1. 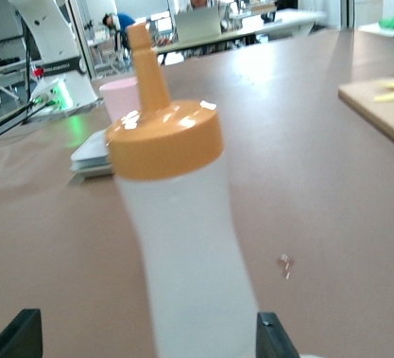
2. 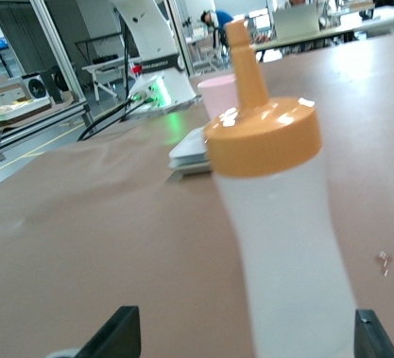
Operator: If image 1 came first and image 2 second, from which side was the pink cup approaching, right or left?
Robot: left
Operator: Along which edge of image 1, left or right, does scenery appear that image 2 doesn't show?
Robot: right
